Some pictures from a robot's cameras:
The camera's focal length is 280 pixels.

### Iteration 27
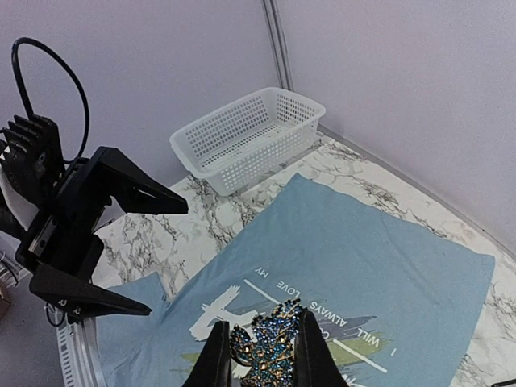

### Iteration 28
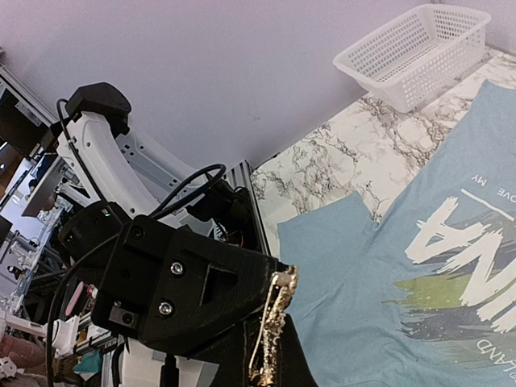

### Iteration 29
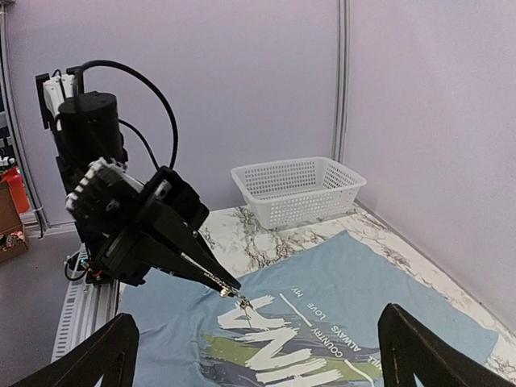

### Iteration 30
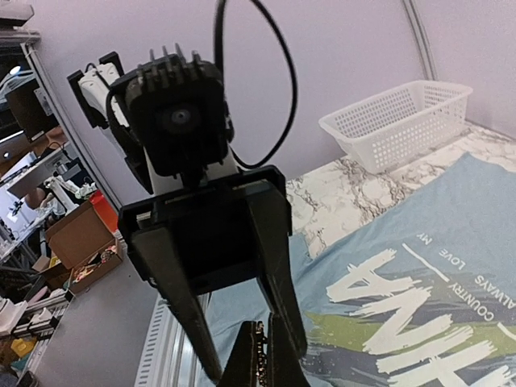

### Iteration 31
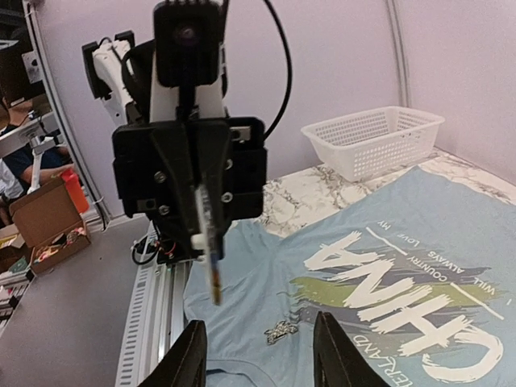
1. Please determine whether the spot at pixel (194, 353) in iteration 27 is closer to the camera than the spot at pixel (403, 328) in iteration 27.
no
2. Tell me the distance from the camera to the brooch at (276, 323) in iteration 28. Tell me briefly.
It's roughly 8.0cm from the lens.
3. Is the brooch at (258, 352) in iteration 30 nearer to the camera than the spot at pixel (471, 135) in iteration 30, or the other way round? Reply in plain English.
The brooch at (258, 352) in iteration 30, by the look of it.
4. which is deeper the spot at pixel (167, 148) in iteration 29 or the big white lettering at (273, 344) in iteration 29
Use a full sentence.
The more distant is the spot at pixel (167, 148) in iteration 29.
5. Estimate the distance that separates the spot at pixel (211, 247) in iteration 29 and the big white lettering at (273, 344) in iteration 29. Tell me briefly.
About 31.0cm, straight-line.
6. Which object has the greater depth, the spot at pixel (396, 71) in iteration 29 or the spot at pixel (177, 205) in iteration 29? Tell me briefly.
The spot at pixel (396, 71) in iteration 29 is further.
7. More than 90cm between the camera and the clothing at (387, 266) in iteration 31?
no
